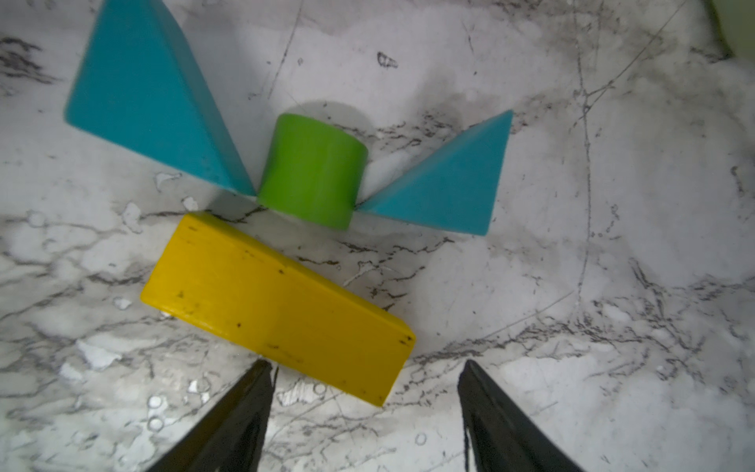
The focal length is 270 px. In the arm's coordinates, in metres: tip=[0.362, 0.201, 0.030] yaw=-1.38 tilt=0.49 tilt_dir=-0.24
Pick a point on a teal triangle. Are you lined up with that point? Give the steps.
Teal triangle: at (140, 100)
Going straight down, the gripper lands at: (370, 380)
Offset right in the image ≈ -0.063 m
Offset up in the image ≈ 0.080 m
Image right, in the arm's axes = (cos(yaw), sin(yaw)) = (cos(-1.38), sin(-1.38)) = (0.190, -0.982)
Image up, in the arm's axes = (-sin(yaw), cos(yaw)) = (0.982, 0.190)
Move = offset right × image right + offset up × image up = -0.063 × (0.190, -0.982) + 0.080 × (0.982, 0.190) = (0.067, 0.077) m
Goal = tip + move = (0.362, 0.201) + (0.067, 0.077) = (0.429, 0.278) m
Distance to move = √(0.067² + 0.077²) = 0.102 m
Lined up (within 0.02 m)? 0.102 ≥ 0.02, so no
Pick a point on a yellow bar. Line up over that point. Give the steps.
Yellow bar: at (221, 282)
Going straight down, the gripper lands at: (370, 380)
Offset right in the image ≈ -0.049 m
Offset up in the image ≈ 0.035 m
Image right, in the arm's axes = (cos(yaw), sin(yaw)) = (cos(-1.38), sin(-1.38)) = (0.190, -0.982)
Image up, in the arm's axes = (-sin(yaw), cos(yaw)) = (0.982, 0.190)
Move = offset right × image right + offset up × image up = -0.049 × (0.190, -0.982) + 0.035 × (0.982, 0.190) = (0.025, 0.055) m
Goal = tip + move = (0.362, 0.201) + (0.025, 0.055) = (0.387, 0.256) m
Distance to move = √(0.025² + 0.055²) = 0.060 m
Lined up already (within 0.02 m)? 0.060 ≥ 0.02, so no
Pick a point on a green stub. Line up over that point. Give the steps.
Green stub: at (318, 158)
Going straight down, the gripper lands at: (370, 380)
Offset right in the image ≈ -0.020 m
Offset up in the image ≈ 0.072 m
Image right, in the arm's axes = (cos(yaw), sin(yaw)) = (cos(-1.38), sin(-1.38)) = (0.190, -0.982)
Image up, in the arm's axes = (-sin(yaw), cos(yaw)) = (0.982, 0.190)
Move = offset right × image right + offset up × image up = -0.020 × (0.190, -0.982) + 0.072 × (0.982, 0.190) = (0.067, 0.033) m
Goal = tip + move = (0.362, 0.201) + (0.067, 0.033) = (0.429, 0.234) m
Distance to move = √(0.067² + 0.033²) = 0.075 m
Lined up already (within 0.02 m)? 0.075 ≥ 0.02, so no
